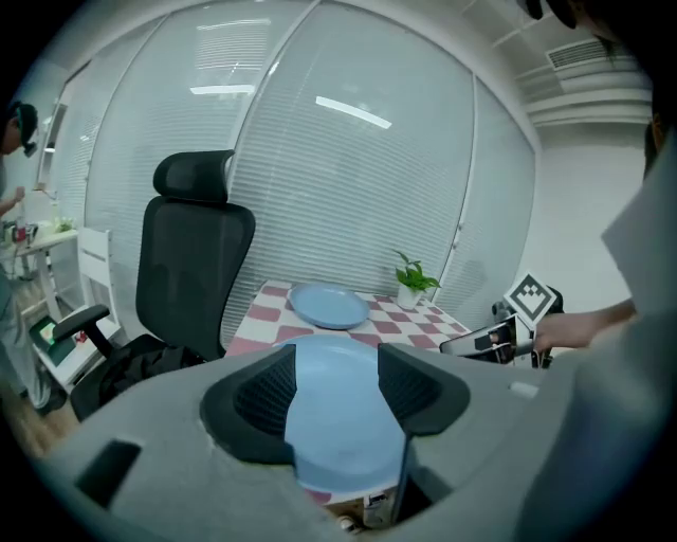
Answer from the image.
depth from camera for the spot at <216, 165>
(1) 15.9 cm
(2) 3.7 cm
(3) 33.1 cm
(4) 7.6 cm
3
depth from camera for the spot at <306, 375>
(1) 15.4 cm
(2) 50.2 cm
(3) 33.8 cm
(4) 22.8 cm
4
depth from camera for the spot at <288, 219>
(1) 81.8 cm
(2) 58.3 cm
2
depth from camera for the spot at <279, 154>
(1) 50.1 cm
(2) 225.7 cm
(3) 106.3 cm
1
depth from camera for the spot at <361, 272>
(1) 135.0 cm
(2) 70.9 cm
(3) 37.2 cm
2
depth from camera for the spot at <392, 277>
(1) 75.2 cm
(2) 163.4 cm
1
